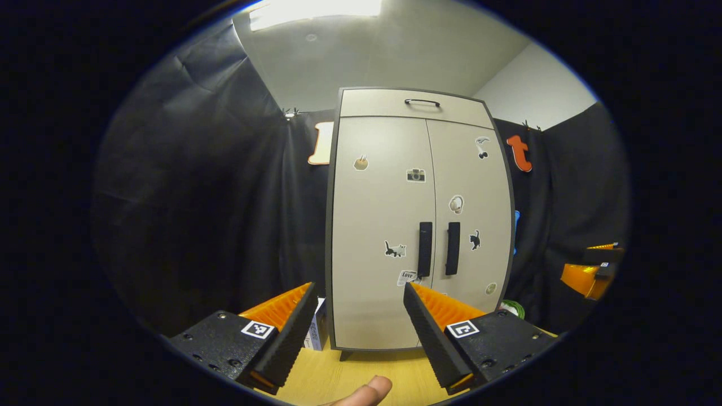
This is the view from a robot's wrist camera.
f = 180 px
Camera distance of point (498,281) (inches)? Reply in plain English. 13.7 inches.
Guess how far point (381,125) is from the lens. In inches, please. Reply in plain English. Roughly 16.9 inches.
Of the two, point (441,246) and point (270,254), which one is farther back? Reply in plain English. Point (270,254) is further away.
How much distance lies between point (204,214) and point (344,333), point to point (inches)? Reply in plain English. That's roughly 21.7 inches.
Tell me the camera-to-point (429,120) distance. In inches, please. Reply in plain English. The camera is 16.7 inches from point (429,120).
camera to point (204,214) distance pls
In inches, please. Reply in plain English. Around 14.9 inches.
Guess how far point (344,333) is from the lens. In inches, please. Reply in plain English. Around 14.9 inches.
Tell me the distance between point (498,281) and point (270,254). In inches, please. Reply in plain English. It's about 35.2 inches.
